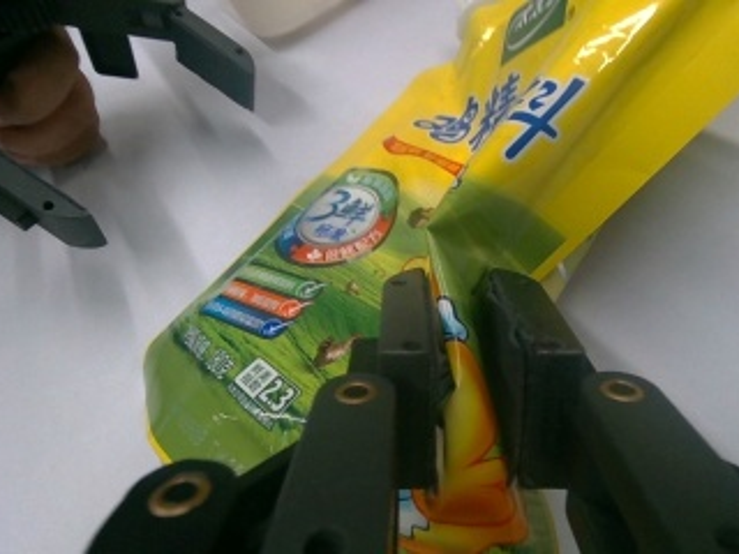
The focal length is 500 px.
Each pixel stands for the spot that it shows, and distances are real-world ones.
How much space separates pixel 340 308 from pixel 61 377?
0.124 metres

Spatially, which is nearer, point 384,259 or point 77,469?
point 384,259

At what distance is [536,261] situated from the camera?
10.2 cm

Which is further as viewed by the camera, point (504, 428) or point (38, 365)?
point (38, 365)

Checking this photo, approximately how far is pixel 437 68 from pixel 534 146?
125mm

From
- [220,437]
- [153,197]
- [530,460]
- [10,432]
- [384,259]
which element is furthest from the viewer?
[153,197]

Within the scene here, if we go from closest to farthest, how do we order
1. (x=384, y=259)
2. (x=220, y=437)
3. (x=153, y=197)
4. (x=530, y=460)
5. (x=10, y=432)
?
(x=530, y=460) < (x=220, y=437) < (x=384, y=259) < (x=10, y=432) < (x=153, y=197)

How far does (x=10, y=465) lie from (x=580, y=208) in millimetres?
185

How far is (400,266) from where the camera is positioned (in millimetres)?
121

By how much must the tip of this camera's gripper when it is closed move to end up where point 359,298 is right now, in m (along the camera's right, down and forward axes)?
(-0.021, -0.001, 0.005)

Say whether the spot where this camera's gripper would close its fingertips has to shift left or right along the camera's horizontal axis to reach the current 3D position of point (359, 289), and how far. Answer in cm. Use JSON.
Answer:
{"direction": "left", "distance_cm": 2.1}

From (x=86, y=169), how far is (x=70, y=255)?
63 mm

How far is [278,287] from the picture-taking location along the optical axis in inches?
5.45

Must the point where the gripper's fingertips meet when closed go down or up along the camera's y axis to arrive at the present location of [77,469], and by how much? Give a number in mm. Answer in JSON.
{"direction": "down", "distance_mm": 51}

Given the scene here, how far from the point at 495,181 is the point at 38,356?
184 millimetres

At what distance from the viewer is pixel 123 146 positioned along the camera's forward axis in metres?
0.268

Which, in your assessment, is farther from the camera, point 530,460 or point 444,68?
point 444,68

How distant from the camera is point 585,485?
0.066 m

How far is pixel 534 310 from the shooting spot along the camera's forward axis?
0.260 feet

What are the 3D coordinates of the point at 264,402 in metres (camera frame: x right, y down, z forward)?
(-0.020, 0.025, 0.101)

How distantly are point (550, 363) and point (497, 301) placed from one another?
1.9 centimetres

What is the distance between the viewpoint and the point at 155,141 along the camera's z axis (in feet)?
0.852

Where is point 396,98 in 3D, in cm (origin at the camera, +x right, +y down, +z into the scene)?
(1.1, -7.4, 20.7)

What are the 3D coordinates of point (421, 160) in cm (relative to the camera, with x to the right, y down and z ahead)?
(1.7, -3.6, 15.6)

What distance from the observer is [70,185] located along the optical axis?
264mm

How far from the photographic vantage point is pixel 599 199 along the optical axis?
9.1 centimetres

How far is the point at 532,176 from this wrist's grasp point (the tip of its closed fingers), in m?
0.035
